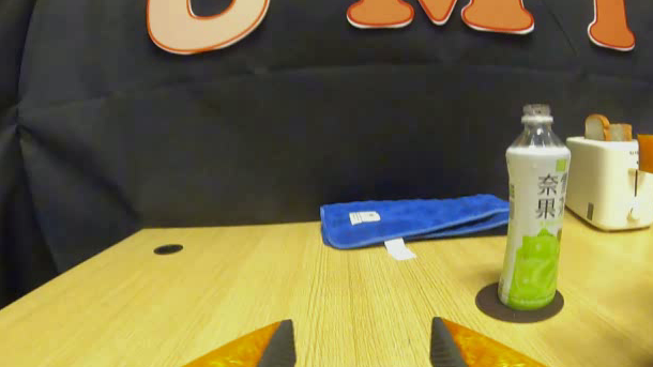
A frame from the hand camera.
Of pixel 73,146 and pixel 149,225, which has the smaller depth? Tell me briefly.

Pixel 73,146 is the nearer one.

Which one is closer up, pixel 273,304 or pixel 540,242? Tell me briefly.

That would be pixel 540,242.

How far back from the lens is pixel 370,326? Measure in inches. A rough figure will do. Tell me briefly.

Depth: 12 inches.

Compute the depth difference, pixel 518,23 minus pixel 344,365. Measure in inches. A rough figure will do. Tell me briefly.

That's about 10 inches.

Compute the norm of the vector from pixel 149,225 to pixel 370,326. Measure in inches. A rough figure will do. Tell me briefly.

Straight line: 23 inches.

